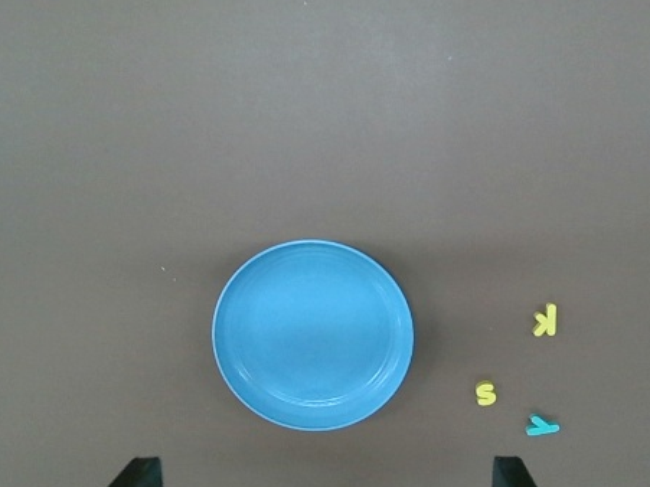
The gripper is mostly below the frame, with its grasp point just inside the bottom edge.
Input: In the left-right direction, how far is the blue plate at (313, 334) from the fingers (centimetres)? Use a full sentence.
Output: The arm's lateral step to align the jaws with the blue plate at (313, 334) is 4.3 centimetres left.
Input: How far ahead of the fingertips is the blue plate at (313, 334), measured along the gripper's pointing direction (centimetres)? Use a full sentence.
Output: Ignoring sideways offset, the blue plate at (313, 334) is ahead of the fingertips along the gripper's pointing direction by 40.2 centimetres.
